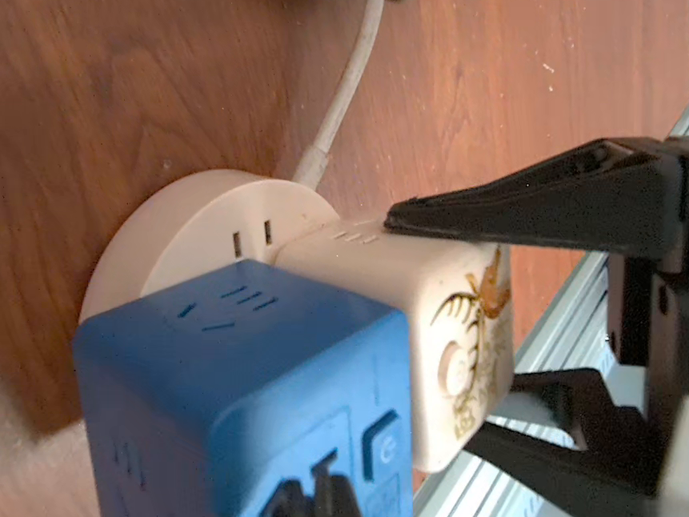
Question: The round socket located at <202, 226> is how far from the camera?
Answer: 155 mm

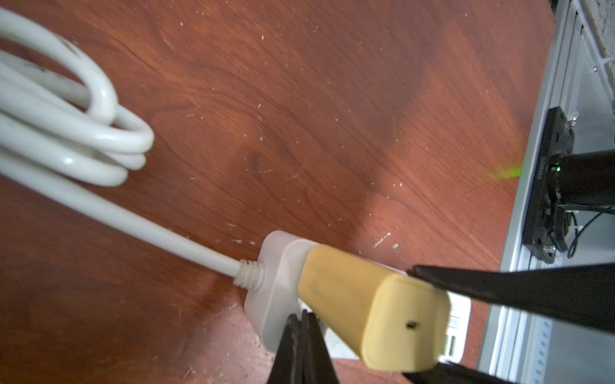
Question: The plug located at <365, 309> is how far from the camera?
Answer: 64 mm

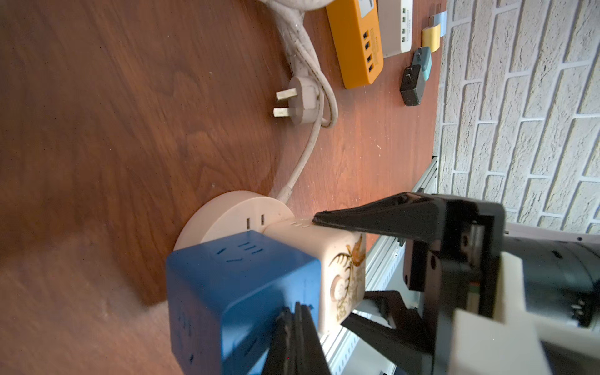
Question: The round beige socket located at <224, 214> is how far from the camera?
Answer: 133 mm

